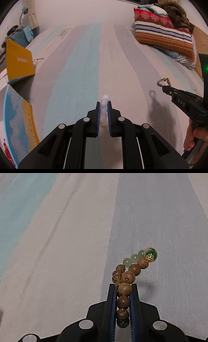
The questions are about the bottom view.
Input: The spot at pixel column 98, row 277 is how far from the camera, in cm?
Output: 21.4 cm
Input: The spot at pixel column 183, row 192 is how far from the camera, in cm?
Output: 29.0 cm
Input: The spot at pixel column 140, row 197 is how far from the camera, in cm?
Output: 29.6 cm
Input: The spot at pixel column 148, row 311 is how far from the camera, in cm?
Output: 9.0 cm
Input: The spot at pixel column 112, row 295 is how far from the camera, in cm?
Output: 10.7 cm
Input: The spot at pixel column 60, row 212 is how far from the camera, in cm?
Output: 30.1 cm
